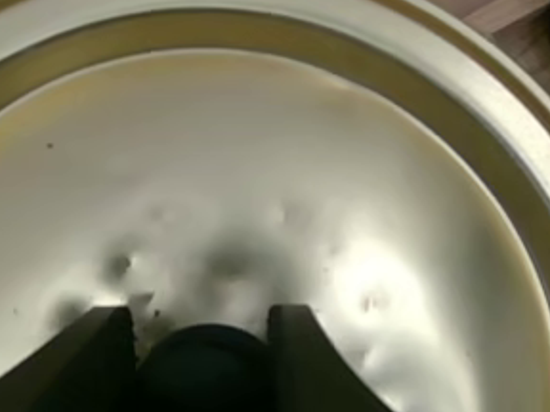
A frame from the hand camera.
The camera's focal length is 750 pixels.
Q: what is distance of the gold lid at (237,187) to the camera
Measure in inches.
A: 5.7
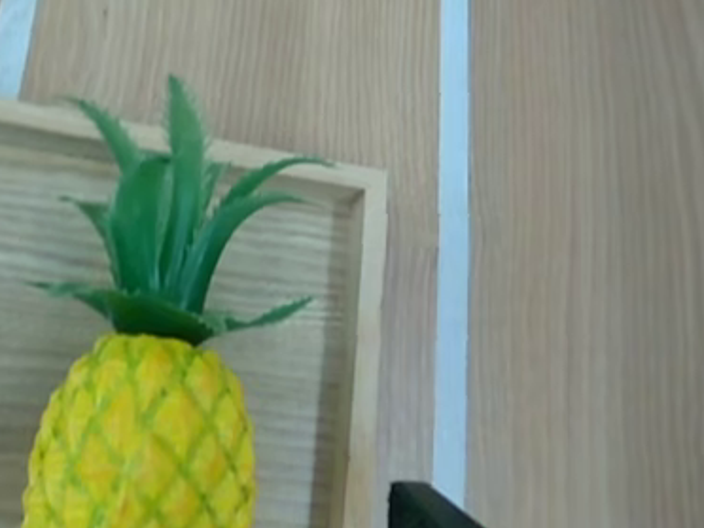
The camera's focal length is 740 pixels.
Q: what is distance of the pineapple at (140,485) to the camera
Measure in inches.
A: 6.1
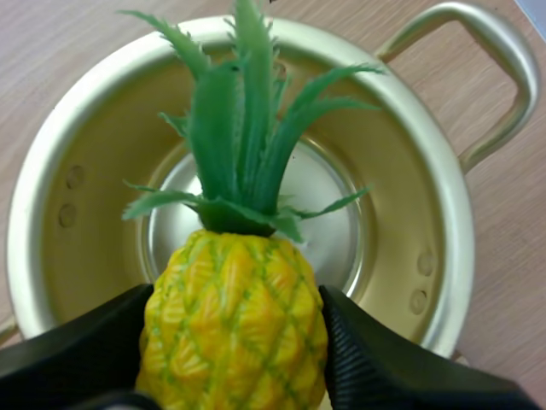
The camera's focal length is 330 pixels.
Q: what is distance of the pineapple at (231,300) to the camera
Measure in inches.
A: 3.2
